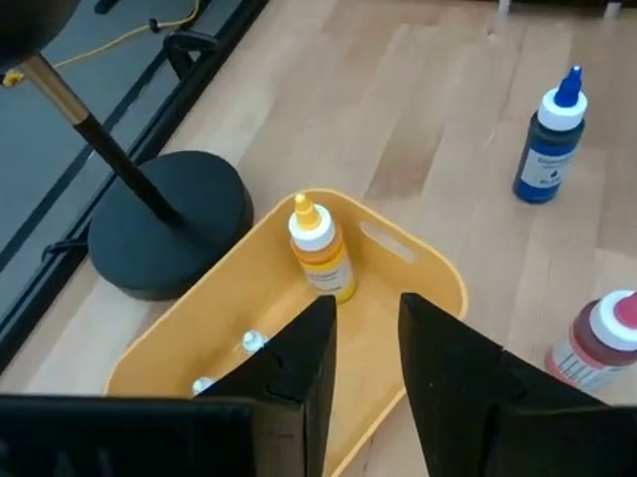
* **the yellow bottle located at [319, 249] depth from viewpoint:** 0.270 m.
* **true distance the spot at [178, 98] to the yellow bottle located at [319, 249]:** 0.322 m.
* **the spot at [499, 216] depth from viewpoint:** 0.354 m.
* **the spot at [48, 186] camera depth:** 1.706 m.
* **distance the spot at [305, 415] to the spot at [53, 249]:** 0.420 m.
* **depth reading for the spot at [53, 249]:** 0.401 m.
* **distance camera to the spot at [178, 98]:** 0.493 m.
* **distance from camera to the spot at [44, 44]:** 0.207 m.
